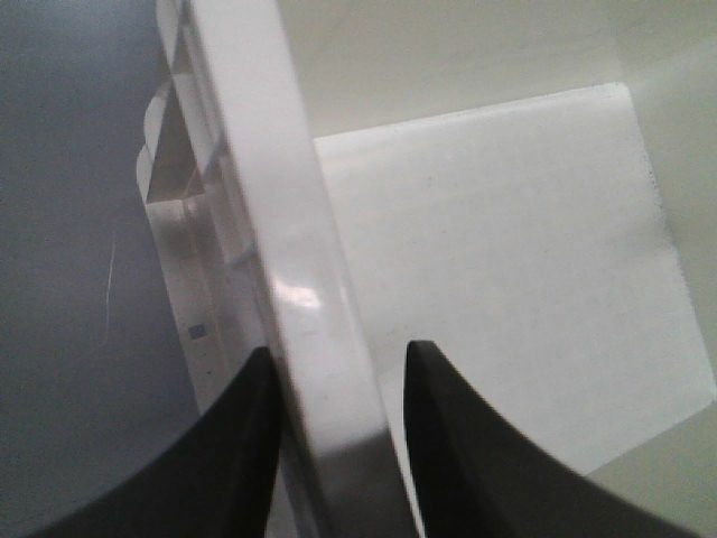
- true distance the point at [234, 364] to the point at [289, 433]: 8.3in
- extra depth of the point at [326, 108] over the point at [289, 433]: 7.6in
- less depth (the point at [261, 487] vs the point at [475, 55]): the point at [261, 487]
- the point at [227, 225] camera range: 4.5in
- the point at [234, 364] depth: 12.1in
- point-to-point distance the point at [328, 122]–the point at [227, 225]: 8.4in
- the point at [328, 122] distance to camera: 12.5in
- the point at [261, 487]–the point at [475, 55] distance: 10.5in
